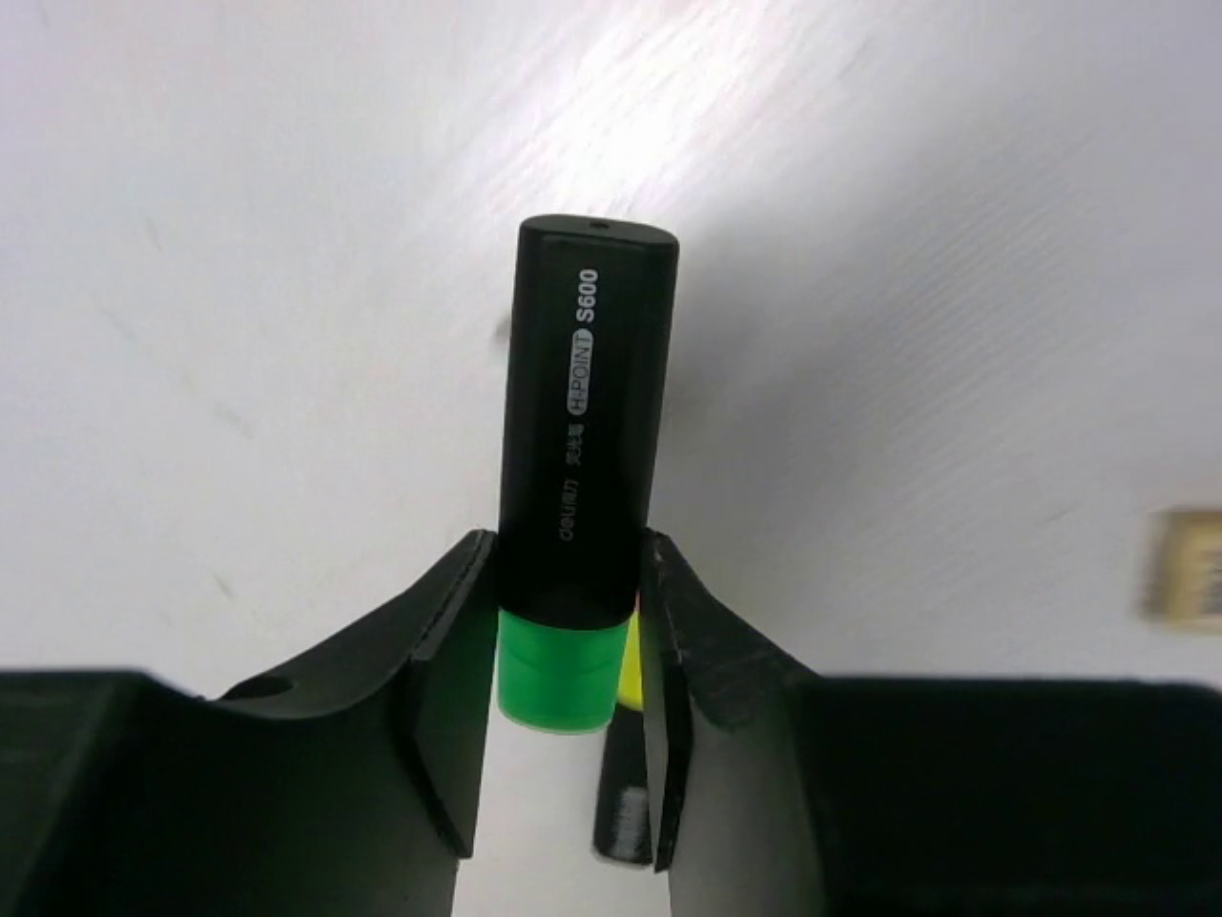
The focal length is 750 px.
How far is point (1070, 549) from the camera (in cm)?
22.0
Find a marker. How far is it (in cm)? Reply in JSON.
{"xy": [596, 277], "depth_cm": 11.9}
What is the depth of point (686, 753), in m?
0.06
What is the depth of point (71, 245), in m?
0.24
